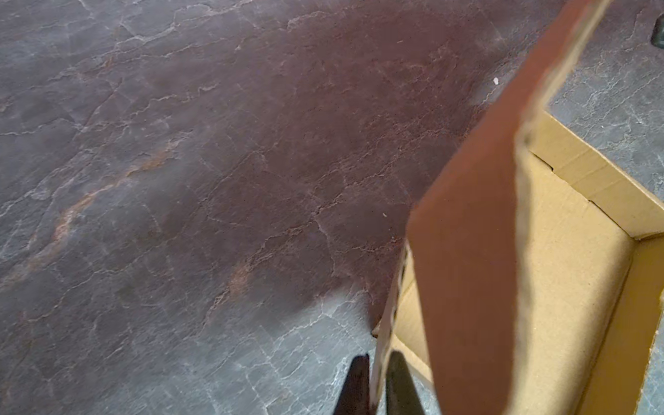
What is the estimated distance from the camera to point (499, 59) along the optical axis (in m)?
0.306

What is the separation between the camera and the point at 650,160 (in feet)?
0.925

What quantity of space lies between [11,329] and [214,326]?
108mm

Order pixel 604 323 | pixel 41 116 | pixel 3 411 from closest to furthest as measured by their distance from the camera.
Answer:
pixel 3 411
pixel 604 323
pixel 41 116

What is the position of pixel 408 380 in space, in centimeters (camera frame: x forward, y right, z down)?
(8.3, 1.9, 3.9)

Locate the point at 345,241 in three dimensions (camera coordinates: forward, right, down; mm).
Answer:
(247, 11, 22)

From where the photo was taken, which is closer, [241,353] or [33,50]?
[241,353]

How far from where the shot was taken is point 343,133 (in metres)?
0.272

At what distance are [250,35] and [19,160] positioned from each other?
0.585 ft

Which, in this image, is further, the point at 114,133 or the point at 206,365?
the point at 114,133

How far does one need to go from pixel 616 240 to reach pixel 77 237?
1.285 ft

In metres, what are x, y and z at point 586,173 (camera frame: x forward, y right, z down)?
(0.245, 0.204, -0.025)

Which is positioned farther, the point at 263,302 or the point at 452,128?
the point at 452,128

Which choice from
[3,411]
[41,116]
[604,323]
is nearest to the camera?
[3,411]

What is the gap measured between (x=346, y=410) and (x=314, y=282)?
163mm

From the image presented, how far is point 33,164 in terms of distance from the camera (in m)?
0.253

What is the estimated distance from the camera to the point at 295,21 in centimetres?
30.2

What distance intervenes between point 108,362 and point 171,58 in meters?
0.203

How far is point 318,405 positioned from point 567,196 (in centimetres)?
23.8

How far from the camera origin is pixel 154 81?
276 millimetres

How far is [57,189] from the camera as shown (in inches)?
9.80

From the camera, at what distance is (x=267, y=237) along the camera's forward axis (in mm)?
246

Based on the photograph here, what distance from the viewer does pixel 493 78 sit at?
299 millimetres
